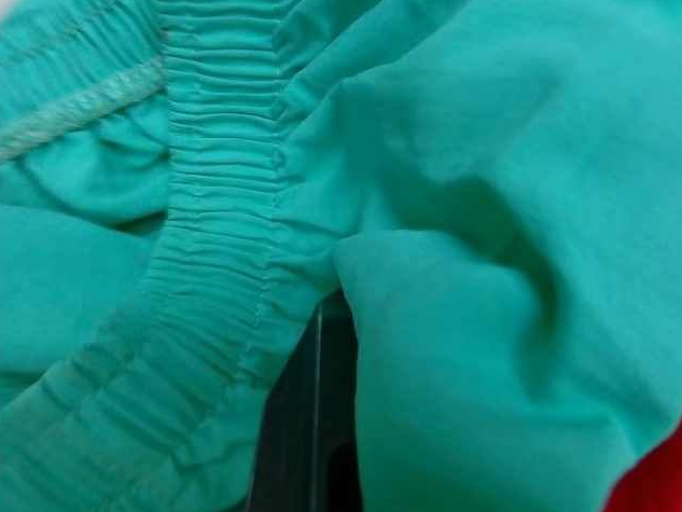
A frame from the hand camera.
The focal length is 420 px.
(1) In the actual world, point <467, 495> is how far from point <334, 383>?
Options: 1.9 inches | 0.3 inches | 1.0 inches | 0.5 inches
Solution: 1.0 inches
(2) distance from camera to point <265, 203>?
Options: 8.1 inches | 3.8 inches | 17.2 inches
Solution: 3.8 inches
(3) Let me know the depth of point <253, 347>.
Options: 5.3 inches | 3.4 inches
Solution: 3.4 inches
